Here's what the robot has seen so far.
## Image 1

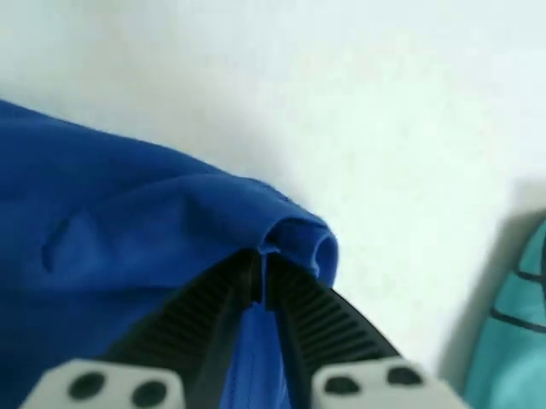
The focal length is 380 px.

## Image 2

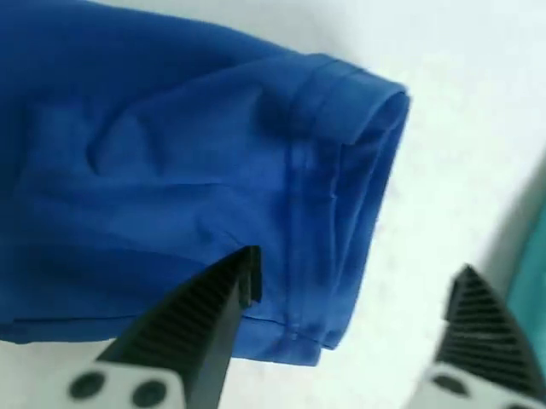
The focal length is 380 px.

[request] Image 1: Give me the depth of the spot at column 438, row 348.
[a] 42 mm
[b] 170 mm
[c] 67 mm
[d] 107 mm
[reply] [b] 170 mm
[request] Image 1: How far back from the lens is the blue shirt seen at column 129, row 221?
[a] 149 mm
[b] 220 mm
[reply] [a] 149 mm
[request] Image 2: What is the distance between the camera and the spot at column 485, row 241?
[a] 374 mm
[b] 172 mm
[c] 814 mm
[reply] [b] 172 mm
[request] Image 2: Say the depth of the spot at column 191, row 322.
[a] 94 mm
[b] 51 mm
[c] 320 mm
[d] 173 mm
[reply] [a] 94 mm
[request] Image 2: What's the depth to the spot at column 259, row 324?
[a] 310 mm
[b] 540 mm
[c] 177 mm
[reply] [c] 177 mm
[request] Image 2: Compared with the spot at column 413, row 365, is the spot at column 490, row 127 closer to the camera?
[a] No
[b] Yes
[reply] [b] Yes
